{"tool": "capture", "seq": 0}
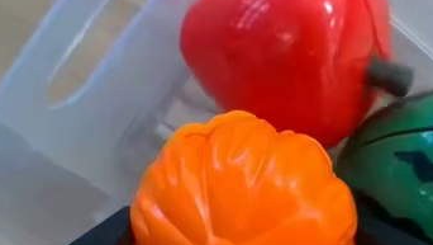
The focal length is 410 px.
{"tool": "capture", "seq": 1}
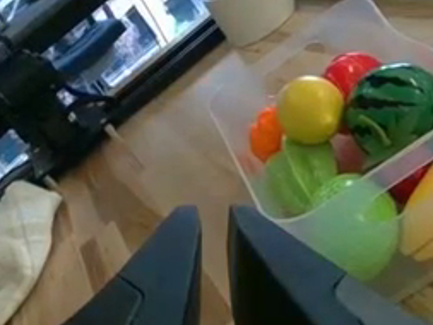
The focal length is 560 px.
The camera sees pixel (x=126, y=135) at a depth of 71.3 cm.
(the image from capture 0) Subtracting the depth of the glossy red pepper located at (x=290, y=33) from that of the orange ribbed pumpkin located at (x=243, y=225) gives -2.3 cm.
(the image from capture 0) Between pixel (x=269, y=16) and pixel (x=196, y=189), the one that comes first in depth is pixel (x=196, y=189).
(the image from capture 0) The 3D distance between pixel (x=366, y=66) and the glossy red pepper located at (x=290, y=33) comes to 2.1 cm.
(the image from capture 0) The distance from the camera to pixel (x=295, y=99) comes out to 10.5 cm.
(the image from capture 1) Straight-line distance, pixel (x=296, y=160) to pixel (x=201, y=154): 19.1 cm.
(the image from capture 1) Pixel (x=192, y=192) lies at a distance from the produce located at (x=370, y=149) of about 20.3 cm.
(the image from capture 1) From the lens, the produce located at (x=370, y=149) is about 32.8 cm away.
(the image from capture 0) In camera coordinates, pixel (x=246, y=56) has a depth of 10.7 cm.
